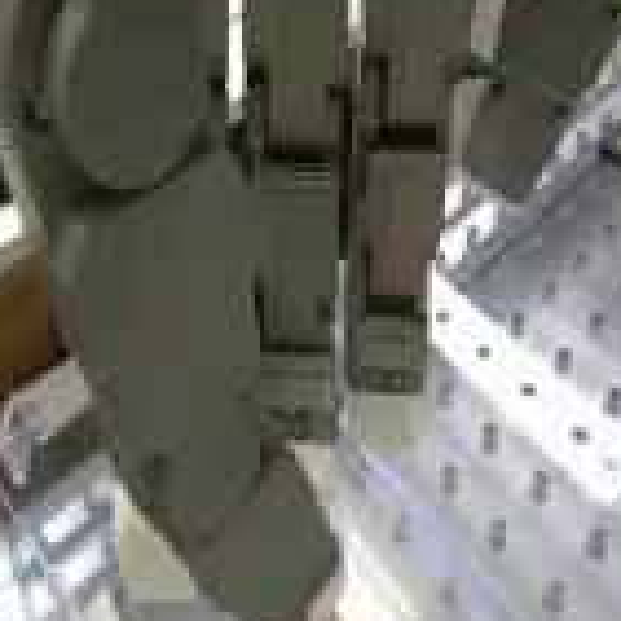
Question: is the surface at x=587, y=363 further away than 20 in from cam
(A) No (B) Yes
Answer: A

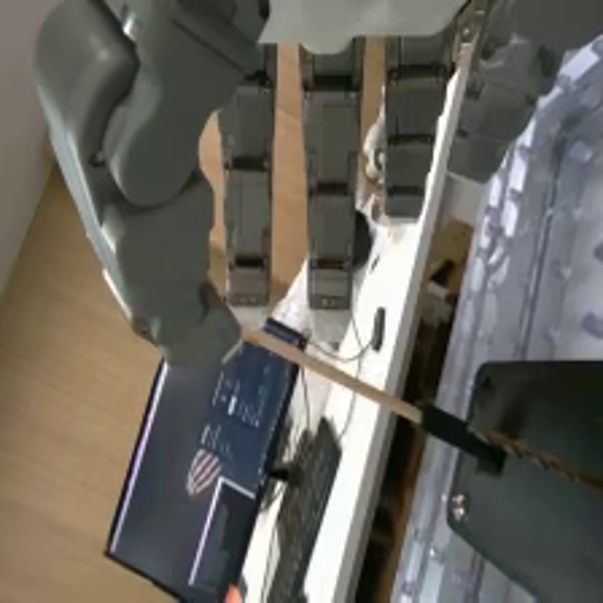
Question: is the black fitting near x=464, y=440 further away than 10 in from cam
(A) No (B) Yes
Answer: A

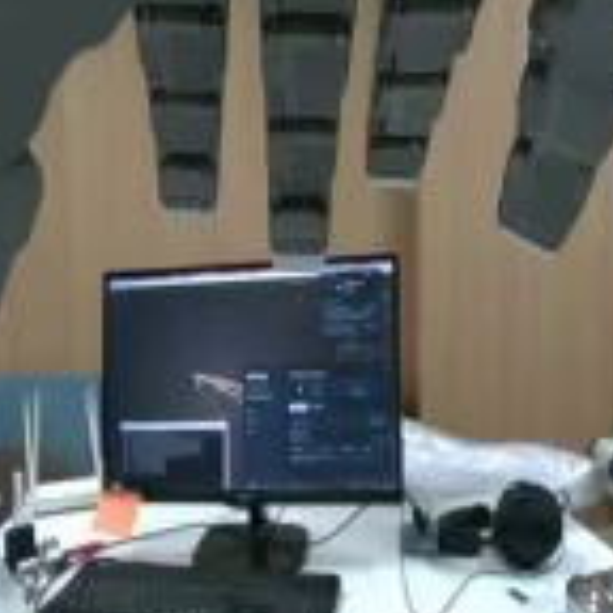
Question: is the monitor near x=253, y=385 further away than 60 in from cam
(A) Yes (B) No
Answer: B

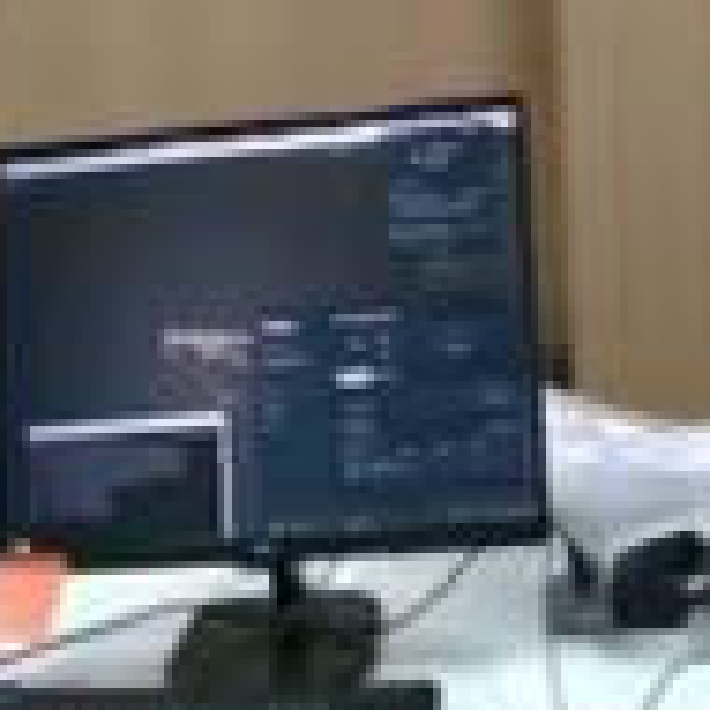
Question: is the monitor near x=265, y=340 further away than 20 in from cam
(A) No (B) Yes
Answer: B

